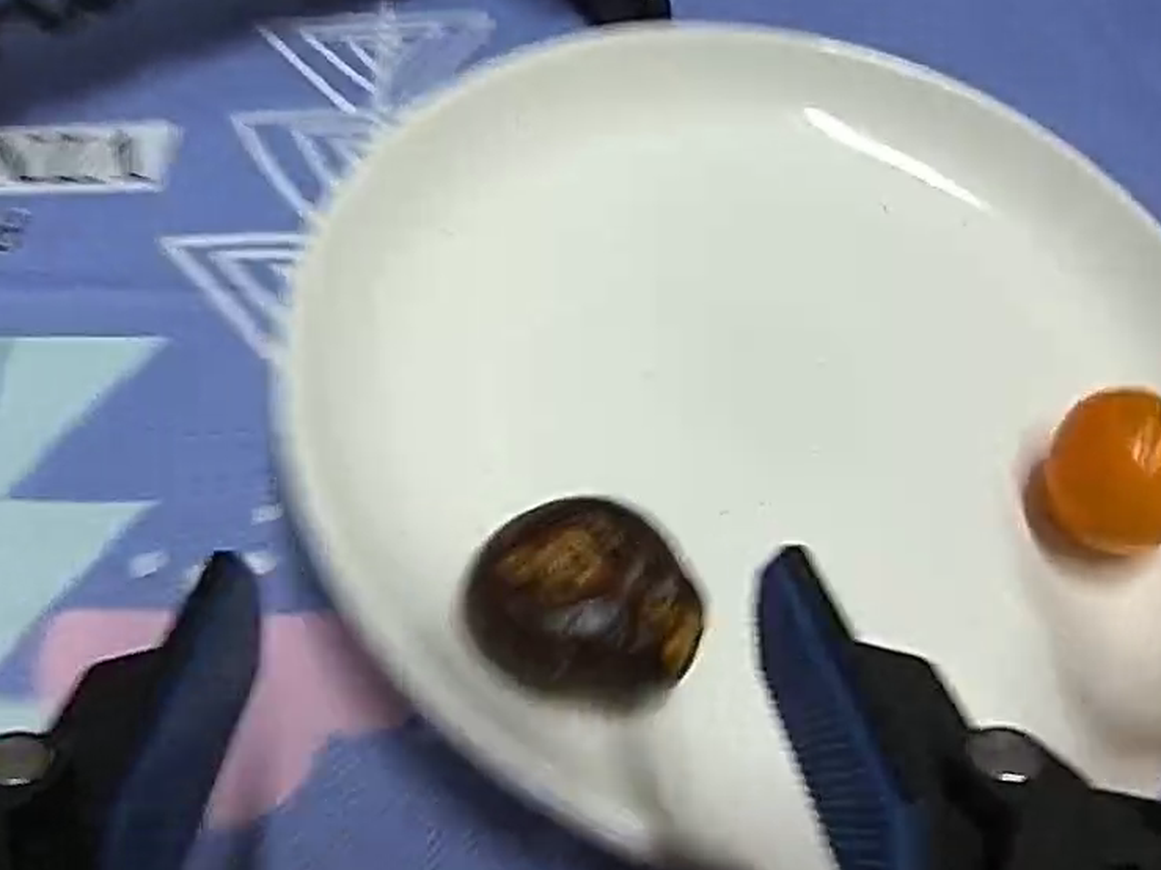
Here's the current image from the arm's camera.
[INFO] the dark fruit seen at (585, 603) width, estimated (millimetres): 45
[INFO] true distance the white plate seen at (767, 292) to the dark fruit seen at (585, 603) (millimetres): 124
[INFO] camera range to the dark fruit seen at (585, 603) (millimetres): 173
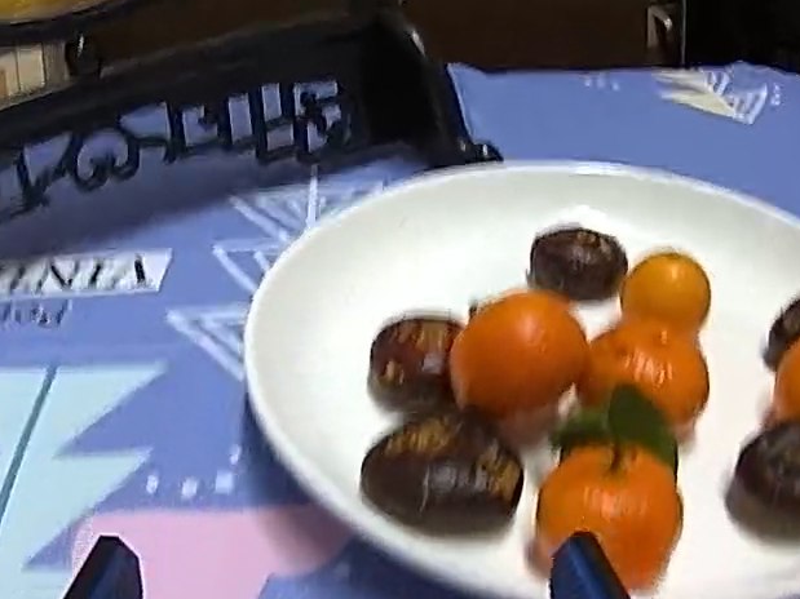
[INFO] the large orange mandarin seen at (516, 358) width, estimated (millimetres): 42
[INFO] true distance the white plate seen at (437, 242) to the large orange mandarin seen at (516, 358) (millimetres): 131
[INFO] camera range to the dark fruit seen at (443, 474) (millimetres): 218
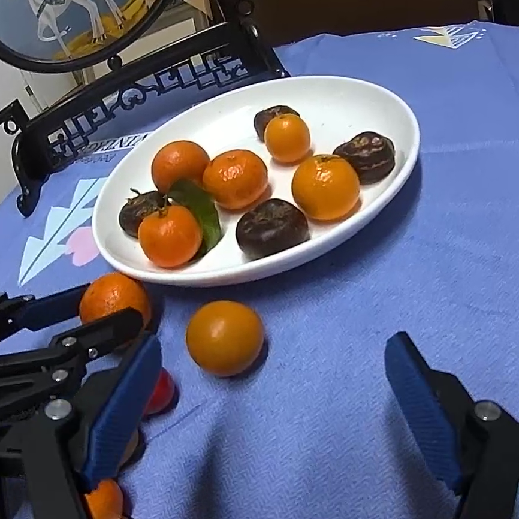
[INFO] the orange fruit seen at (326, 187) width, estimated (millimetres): 40
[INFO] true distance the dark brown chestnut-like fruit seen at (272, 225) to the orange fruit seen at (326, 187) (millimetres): 37
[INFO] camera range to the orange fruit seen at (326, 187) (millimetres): 206
